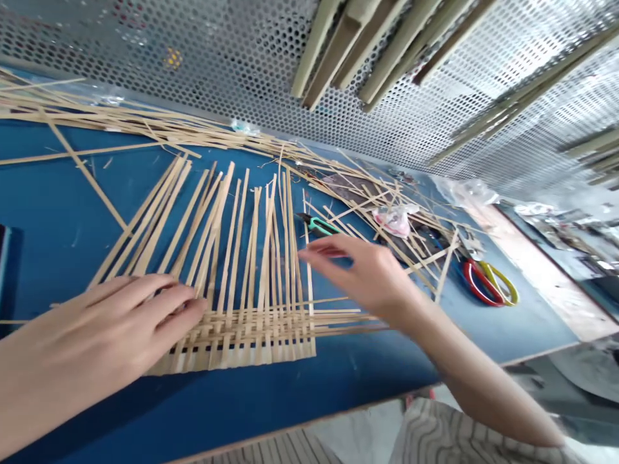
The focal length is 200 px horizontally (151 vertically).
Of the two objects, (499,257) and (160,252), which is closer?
(160,252)

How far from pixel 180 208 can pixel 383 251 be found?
242 mm

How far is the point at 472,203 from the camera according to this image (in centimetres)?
71.4

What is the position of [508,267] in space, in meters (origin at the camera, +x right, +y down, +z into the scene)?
(0.480, 0.113, 0.546)

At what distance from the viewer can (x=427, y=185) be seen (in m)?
0.657

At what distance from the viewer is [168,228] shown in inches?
8.52

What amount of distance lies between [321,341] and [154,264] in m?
0.202

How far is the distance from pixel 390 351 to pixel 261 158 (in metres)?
0.438

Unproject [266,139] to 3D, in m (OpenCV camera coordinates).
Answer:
(-0.094, -0.265, 0.429)

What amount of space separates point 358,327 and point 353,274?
122mm

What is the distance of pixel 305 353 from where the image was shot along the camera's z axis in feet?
0.665

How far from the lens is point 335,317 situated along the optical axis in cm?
23.9

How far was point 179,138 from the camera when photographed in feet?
1.023

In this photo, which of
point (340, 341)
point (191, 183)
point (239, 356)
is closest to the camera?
point (239, 356)

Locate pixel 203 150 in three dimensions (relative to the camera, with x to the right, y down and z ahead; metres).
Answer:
(-0.180, -0.182, 0.326)

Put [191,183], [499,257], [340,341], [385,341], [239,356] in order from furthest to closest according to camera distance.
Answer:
[499,257] > [191,183] > [385,341] > [340,341] > [239,356]

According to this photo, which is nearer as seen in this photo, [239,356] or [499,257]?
[239,356]

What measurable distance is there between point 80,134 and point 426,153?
0.733 m

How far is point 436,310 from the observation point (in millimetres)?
180

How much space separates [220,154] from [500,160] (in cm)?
86.7

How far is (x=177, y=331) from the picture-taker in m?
0.125

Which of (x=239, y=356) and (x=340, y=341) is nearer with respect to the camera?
(x=239, y=356)

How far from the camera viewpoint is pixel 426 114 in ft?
1.584
